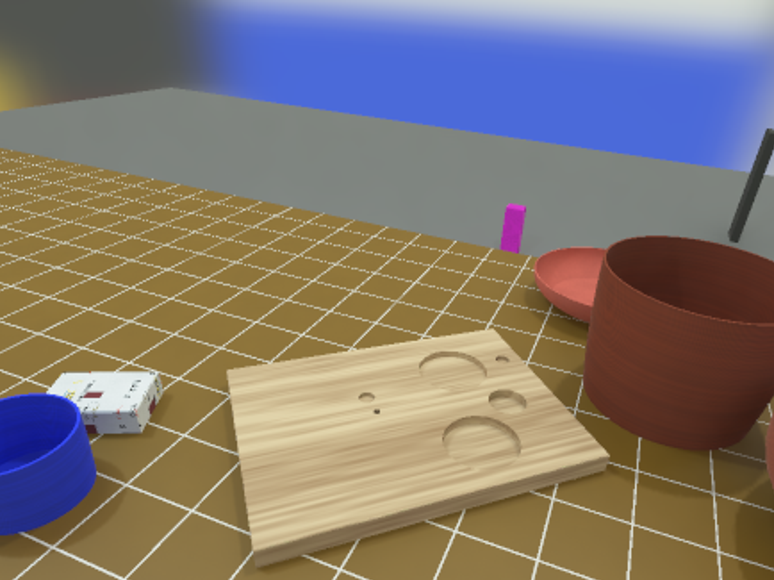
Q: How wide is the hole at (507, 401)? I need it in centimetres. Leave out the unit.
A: 2.6
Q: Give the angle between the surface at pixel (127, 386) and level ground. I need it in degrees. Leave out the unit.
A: 0
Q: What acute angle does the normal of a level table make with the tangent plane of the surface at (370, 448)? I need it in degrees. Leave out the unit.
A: 90
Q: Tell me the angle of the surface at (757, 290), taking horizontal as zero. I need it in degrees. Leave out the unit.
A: 88
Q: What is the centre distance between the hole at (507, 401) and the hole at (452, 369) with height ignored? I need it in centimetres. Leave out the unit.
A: 4.9
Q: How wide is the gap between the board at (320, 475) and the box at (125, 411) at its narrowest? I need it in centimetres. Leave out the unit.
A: 4.1
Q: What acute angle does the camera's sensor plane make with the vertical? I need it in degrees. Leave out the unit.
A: 27
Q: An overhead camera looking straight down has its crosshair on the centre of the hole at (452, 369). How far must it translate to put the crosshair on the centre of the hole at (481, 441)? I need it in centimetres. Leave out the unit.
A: 7.6
